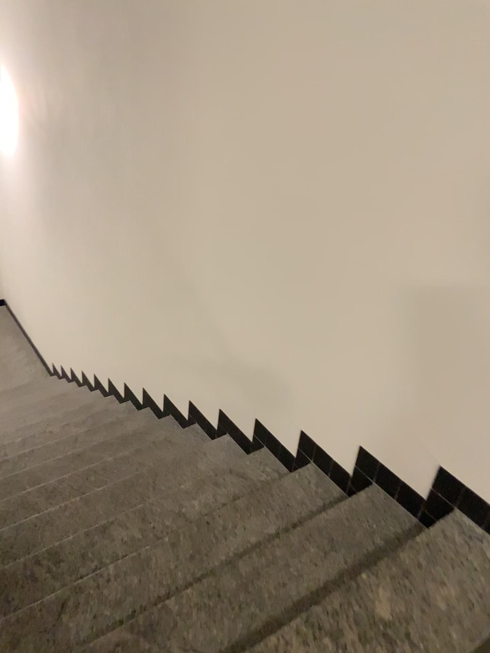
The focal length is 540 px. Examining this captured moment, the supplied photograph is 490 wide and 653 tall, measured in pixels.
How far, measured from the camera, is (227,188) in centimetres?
237

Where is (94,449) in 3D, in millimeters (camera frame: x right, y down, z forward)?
(-842, 729, 3047)

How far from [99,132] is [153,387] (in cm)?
164

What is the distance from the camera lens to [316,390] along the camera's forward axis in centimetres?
219

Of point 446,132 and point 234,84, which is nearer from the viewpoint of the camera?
point 446,132

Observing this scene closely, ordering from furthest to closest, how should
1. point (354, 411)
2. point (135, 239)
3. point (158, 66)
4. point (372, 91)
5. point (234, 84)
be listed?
1. point (135, 239)
2. point (158, 66)
3. point (234, 84)
4. point (354, 411)
5. point (372, 91)

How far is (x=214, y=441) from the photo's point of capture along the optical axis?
2.87m

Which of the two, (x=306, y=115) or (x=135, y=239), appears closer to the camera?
(x=306, y=115)

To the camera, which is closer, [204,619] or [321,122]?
[204,619]

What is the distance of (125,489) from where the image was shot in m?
2.44

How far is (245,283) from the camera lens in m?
2.44

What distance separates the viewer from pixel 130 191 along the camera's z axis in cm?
316

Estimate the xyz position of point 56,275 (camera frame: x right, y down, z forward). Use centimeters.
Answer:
(-164, -38, 472)

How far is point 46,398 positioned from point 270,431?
109 inches

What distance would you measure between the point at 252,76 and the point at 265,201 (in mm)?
469

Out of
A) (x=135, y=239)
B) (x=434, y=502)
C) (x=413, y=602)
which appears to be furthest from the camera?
(x=135, y=239)

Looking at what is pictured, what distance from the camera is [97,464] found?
2.81m

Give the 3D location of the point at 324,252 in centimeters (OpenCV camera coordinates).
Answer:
(29, -24, 197)

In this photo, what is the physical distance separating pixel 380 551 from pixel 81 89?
312cm

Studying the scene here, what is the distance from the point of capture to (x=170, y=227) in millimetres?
2859

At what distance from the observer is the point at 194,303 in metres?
2.85

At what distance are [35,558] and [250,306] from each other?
4.32 feet

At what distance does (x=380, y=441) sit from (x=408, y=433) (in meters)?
0.14
